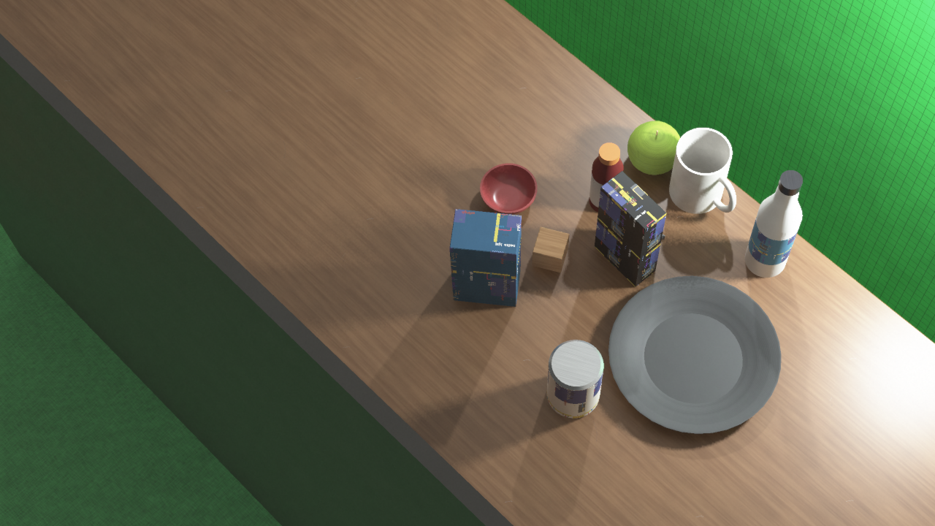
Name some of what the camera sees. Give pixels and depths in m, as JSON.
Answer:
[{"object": "box", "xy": [629, 228], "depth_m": 2.095}, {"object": "bottle", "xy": [775, 228], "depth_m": 2.088}]

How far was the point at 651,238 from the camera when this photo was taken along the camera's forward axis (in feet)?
6.89

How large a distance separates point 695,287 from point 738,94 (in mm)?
654

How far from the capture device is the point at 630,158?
227.1 centimetres

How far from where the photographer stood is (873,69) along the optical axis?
237.9 cm

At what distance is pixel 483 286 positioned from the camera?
2.15m

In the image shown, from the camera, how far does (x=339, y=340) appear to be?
85.99 inches

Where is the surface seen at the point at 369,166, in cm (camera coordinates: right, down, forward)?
(-14.9, -14.7, 231.5)

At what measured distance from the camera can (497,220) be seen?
81.85 inches

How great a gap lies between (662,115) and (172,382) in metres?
1.08

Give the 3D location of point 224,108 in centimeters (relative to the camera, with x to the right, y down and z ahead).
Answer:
(-37.8, -24.0, 236.9)

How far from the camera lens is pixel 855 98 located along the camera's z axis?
2468 mm

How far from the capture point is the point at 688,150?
7.358 ft

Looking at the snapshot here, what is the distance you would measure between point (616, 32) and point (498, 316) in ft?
3.00

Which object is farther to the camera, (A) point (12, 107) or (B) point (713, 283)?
(B) point (713, 283)

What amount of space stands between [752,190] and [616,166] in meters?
0.83

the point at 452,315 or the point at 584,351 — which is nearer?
the point at 584,351
